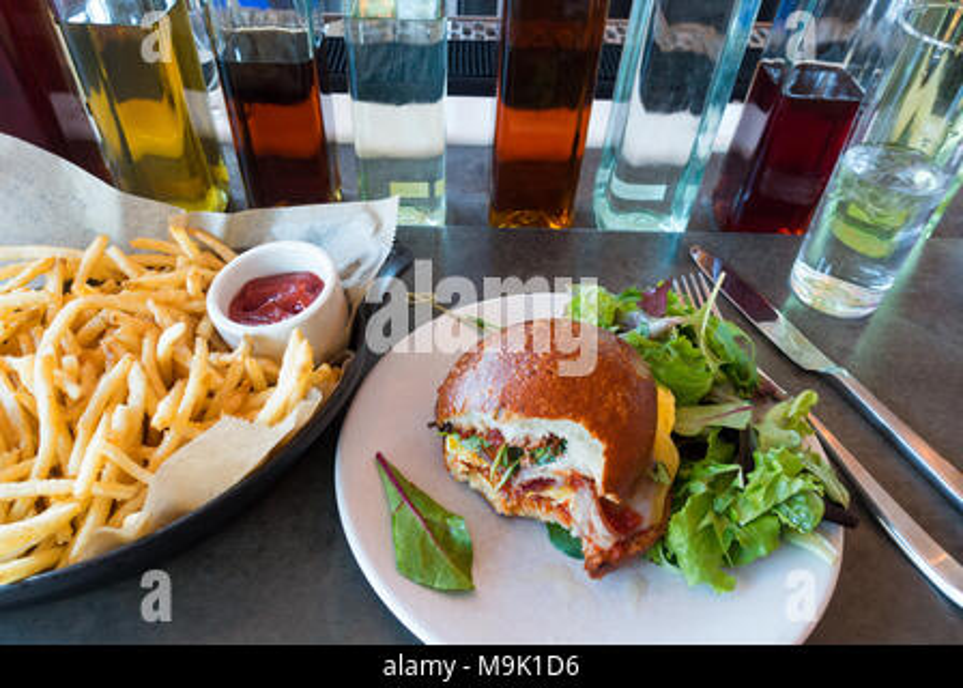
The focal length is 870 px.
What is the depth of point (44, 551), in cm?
38.3
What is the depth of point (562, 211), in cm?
62.9
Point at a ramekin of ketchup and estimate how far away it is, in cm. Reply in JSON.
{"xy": [280, 299], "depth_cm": 48.6}
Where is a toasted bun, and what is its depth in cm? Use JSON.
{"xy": [559, 396], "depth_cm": 40.7}
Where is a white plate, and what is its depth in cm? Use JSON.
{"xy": [521, 545], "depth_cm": 41.8}
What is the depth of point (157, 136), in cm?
57.0
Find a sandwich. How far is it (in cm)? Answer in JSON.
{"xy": [564, 435], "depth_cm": 41.1}
